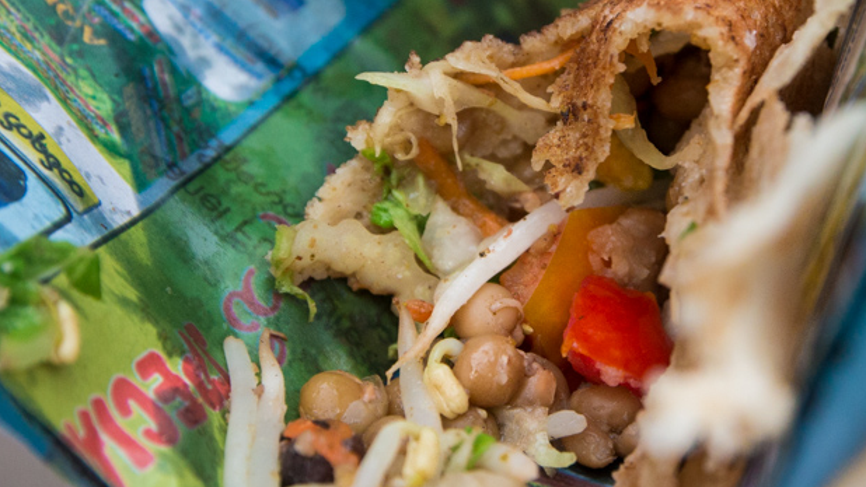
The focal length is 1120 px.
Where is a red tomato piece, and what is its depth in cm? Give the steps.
Pixel: (614, 335)
Opposite edges: (580, 287), (649, 381)
Size in the image = √((649 - 580)² + (381 - 287)²) = 117 px
True size ≈ 1.5 cm
Depth = focal length × true size / size in the image = 1120 × 1.5 / 117 = 14.4 cm
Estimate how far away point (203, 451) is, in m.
0.13
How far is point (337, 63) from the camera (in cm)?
18.8
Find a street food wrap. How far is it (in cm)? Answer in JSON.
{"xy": [580, 130], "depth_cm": 15.0}
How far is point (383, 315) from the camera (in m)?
0.16
